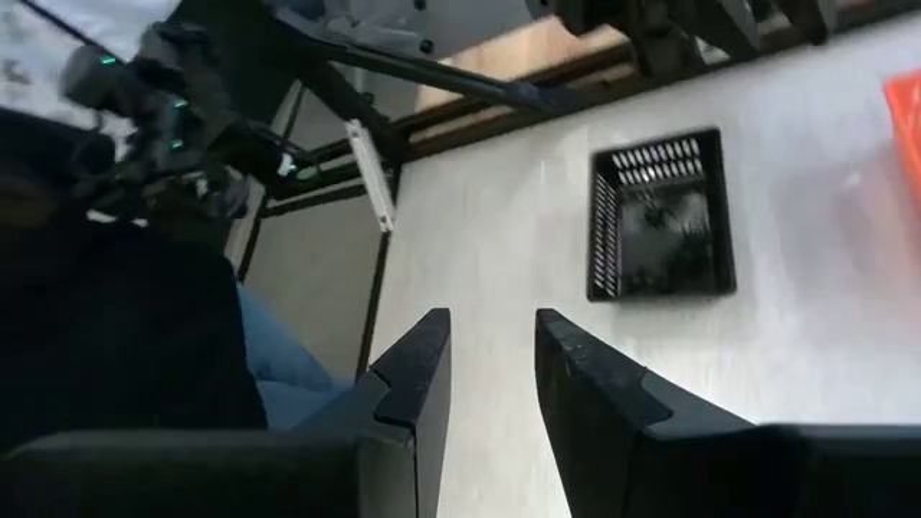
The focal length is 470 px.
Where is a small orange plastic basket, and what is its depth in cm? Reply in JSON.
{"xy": [897, 95], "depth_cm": 33.4}
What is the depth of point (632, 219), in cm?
45.9
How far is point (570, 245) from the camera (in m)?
0.49
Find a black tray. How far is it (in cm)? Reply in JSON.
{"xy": [659, 239], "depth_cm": 43.7}
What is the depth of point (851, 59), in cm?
41.7
